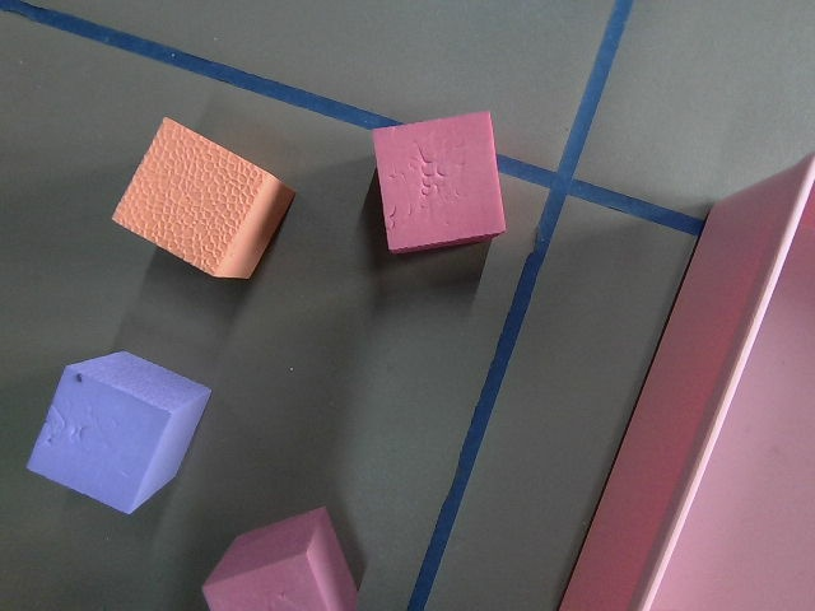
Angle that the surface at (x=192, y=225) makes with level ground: 3°
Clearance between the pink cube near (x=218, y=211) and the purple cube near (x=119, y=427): 6.9 cm
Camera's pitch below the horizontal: 87°
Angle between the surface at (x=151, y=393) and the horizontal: 86°
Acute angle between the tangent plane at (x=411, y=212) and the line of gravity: 88°
